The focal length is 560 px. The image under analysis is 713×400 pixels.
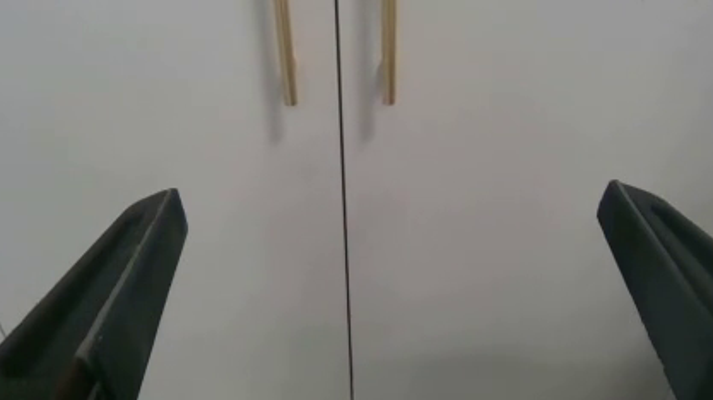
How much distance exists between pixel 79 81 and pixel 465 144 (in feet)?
1.066

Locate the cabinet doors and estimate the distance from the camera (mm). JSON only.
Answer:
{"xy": [330, 171], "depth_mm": 500}

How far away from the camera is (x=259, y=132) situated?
48.0 centimetres

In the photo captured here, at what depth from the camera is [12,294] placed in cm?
57.2

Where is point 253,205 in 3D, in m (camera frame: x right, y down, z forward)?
(-0.095, 0.006, 0.518)

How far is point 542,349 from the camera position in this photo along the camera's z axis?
0.627m

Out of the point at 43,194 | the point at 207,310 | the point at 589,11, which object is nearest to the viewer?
the point at 589,11

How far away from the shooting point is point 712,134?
1.605 ft

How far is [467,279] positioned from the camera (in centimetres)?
56.8

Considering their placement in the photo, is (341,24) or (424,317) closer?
(341,24)

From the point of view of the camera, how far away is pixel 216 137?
0.482m

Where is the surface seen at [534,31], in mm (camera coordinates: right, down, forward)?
(137, -130, 440)

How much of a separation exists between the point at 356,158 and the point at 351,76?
7.4cm

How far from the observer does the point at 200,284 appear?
1.865ft

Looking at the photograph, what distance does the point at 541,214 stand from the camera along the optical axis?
0.528 meters

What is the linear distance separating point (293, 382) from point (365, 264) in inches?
7.77

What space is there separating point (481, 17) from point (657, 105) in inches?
6.81

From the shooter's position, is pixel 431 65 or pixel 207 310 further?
pixel 207 310
